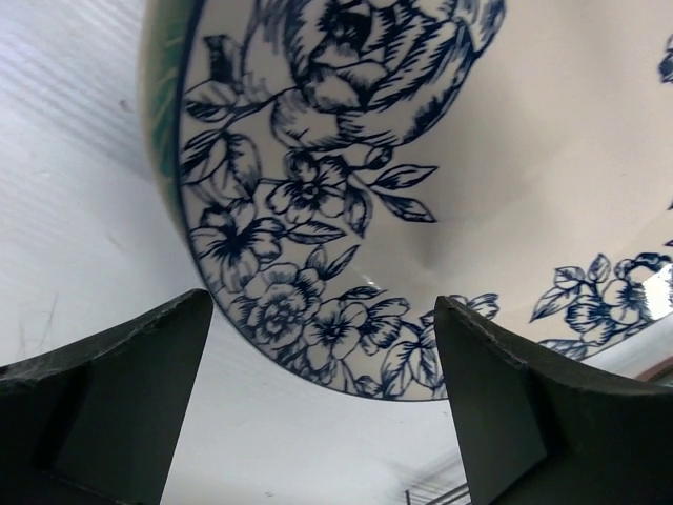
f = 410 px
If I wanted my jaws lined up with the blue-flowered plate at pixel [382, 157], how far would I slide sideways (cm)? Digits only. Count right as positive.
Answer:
1.9
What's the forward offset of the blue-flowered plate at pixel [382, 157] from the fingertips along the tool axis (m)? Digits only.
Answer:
0.019
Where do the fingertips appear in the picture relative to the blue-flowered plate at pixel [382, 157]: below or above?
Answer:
below
